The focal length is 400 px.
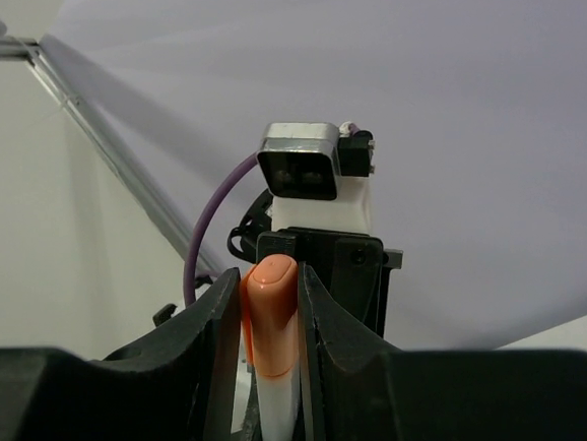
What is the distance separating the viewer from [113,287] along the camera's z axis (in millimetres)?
863

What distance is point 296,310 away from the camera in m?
0.138

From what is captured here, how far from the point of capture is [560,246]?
582 mm

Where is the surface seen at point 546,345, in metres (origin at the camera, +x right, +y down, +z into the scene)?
(0.357, 0.177, 0.567)

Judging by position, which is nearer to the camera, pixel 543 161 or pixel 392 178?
pixel 543 161

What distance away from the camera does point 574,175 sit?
54.4 centimetres

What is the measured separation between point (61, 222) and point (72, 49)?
0.347 meters

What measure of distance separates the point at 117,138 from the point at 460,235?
0.656 m

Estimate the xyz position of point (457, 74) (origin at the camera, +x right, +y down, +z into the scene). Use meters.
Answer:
(0.224, -0.199, 0.552)

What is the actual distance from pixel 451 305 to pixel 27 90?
34.43 inches

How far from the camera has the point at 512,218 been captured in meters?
0.593

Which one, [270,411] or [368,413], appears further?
[270,411]

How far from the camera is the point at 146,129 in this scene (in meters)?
0.772

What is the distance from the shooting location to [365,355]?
0.072m

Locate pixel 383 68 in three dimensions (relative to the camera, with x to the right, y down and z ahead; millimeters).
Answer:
(130, -219, 582)

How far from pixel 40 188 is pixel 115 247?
19.0 centimetres

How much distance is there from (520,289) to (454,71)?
0.345 m

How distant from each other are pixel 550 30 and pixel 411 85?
0.567 ft

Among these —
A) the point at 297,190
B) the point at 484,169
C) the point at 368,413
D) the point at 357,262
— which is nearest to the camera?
the point at 368,413

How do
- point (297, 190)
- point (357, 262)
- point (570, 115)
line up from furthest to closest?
point (570, 115) > point (297, 190) > point (357, 262)

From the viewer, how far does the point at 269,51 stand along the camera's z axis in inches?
24.88

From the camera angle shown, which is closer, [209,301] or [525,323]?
[209,301]

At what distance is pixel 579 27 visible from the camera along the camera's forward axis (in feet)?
1.601
